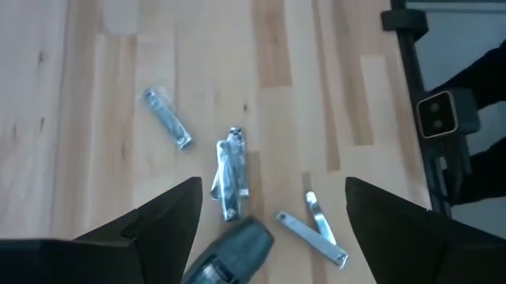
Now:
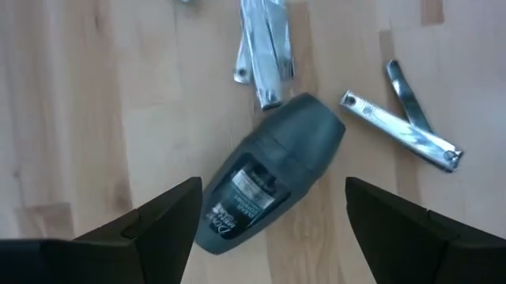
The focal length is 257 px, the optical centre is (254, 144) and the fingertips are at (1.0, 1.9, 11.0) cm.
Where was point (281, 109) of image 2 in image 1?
[236, 225]
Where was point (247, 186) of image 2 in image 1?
[213, 275]
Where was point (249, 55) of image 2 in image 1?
[220, 185]
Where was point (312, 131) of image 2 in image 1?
[253, 242]
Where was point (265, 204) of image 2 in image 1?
out of view
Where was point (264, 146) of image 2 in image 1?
[224, 250]
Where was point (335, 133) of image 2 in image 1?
[267, 244]
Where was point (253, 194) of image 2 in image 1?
[216, 280]
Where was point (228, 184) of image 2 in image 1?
[200, 273]
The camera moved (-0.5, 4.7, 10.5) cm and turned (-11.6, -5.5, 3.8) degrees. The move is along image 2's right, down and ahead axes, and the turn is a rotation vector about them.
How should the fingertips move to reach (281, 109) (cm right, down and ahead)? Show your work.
In image 1: (236, 225)
Lens distortion: small
Corrected for the turn = (236, 225) rotated by (11.6, 5.5, -3.8) degrees = (264, 171)
Disparity in y = 171 − 109 = 62 px
Pixels from centre = 171 − 144 = 27 px
Depth = (focal length × move down − pixels from centre × move ahead) ÷ disparity = (257 × 4.7 − 27 × 10.5) ÷ 62 = (1207.9 − 283.5) ÷ 62 = 924.4 ÷ 62 = 14.9 cm
Right of the camera = (x − centre x) × depth ÷ focal length = (281 − 254) × 14.9 ÷ 257 = 1.6 cm
Down from the camera = (y − centre y) × depth ÷ focal length = (109 − 144) × 14.9 ÷ 257 = -2.0 cm
Offset = (right, down, depth) − fingertips = (1.6, -2.0, 14.9) − (1.0, 1.9, 11.0) = (0.6, -3.9, 3.9) cm
Between the fingers? no
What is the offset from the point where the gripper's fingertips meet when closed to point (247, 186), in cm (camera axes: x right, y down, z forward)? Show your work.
In image 1: (213, 275)
Lens distortion: small, but the parallax is too slight for a reliable depth
Depth ≈ 14.1 cm
Right of the camera = (x − centre x) × depth ÷ focal length = (247 − 254) × 14.1 ÷ 257 = -0.4 cm
Down from the camera = (y − centre y) × depth ÷ focal length = (186 − 144) × 14.1 ÷ 257 = 2.3 cm
Offset = (right, down, depth) − fingertips = (-0.4, 2.3, 14.1) − (1.0, 1.9, 11.0) = (-1.4, 0.4, 3.1) cm
Between the fingers? no
